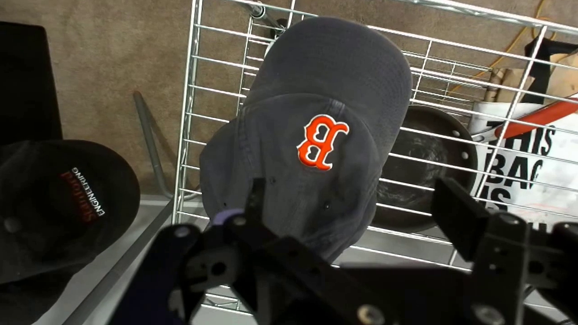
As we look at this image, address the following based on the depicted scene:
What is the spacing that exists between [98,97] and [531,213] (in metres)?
1.464

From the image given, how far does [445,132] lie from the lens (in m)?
0.639

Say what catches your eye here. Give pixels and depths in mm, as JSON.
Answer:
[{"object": "dark grey cap", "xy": [289, 181], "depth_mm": 307}, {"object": "dark pan", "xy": [427, 158], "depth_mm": 681}]

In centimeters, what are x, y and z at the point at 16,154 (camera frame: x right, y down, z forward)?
(-28.1, -0.8, 34.6)

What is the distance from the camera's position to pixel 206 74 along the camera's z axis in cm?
130.6

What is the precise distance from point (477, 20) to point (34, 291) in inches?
58.58

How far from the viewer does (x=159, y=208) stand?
53.52 inches

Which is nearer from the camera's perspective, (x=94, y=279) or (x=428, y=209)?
(x=428, y=209)

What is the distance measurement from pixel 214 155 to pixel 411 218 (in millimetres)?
509

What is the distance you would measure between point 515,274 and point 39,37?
5.308 feet

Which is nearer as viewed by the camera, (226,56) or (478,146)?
(478,146)

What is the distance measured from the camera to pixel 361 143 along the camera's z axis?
304mm

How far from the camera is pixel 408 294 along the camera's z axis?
0.085 meters

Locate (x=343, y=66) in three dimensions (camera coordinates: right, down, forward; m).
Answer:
(0.049, -0.087, 0.300)

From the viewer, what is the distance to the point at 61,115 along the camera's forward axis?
4.491 ft

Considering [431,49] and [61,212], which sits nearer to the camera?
[61,212]

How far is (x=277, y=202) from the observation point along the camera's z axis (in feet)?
1.016

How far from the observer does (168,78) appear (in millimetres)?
1314
